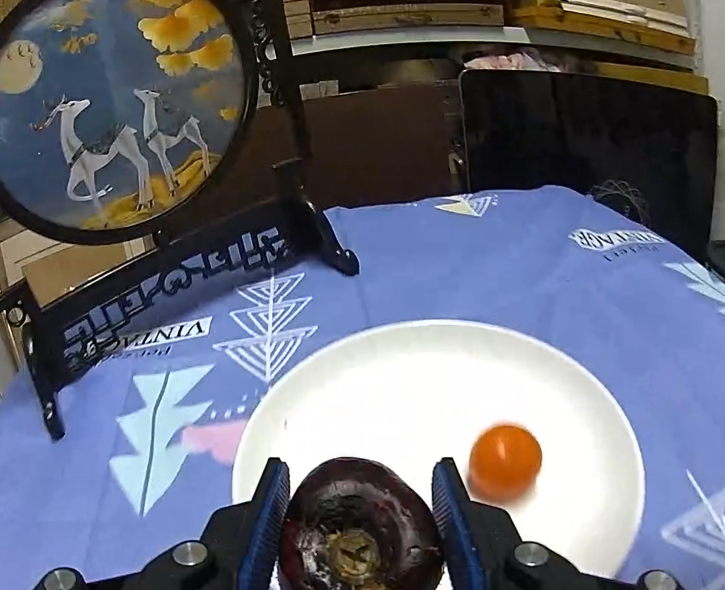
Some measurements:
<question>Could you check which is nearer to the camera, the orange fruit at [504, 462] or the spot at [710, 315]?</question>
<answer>the orange fruit at [504, 462]</answer>
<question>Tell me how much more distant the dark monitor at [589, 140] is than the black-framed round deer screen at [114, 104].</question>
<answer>That's about 0.765 m.</answer>
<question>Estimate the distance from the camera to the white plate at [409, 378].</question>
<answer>Somewhere near 0.341 m.</answer>
